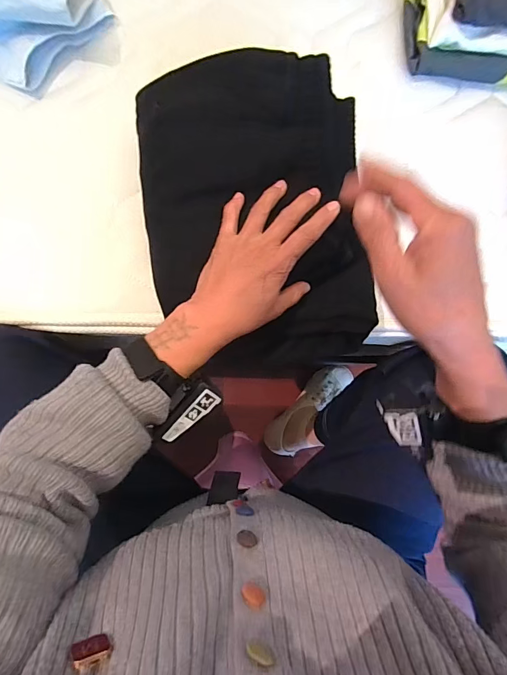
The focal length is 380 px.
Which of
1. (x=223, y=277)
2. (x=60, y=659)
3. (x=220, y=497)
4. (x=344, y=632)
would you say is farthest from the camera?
(x=220, y=497)

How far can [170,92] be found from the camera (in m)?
0.38

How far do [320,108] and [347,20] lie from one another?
0.866ft

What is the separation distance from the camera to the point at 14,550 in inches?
9.16

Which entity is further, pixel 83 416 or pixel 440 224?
pixel 83 416

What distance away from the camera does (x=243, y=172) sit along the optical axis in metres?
0.38

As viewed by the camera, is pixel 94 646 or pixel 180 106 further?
pixel 180 106

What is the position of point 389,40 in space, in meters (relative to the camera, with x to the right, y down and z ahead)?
(0.180, -0.394, 0.505)

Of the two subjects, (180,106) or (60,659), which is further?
(180,106)

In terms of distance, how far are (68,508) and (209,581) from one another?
4.67 inches

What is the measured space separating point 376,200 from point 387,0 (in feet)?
1.53

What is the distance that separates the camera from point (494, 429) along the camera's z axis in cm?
26.0

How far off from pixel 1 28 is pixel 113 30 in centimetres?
13.2

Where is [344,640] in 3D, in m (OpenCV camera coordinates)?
(0.052, 0.172, 0.216)

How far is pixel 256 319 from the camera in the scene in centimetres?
35.8

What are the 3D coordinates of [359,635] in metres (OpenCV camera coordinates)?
(0.060, 0.169, 0.217)

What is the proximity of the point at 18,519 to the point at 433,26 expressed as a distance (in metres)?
0.66

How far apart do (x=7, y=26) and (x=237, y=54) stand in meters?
0.32

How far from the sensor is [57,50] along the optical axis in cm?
46.7

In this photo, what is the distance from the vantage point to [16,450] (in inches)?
10.59

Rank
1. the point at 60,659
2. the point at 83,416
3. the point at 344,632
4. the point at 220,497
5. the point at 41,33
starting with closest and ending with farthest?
the point at 60,659 < the point at 344,632 < the point at 83,416 < the point at 220,497 < the point at 41,33

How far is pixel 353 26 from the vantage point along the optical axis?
0.51 m

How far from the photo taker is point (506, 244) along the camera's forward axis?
504mm
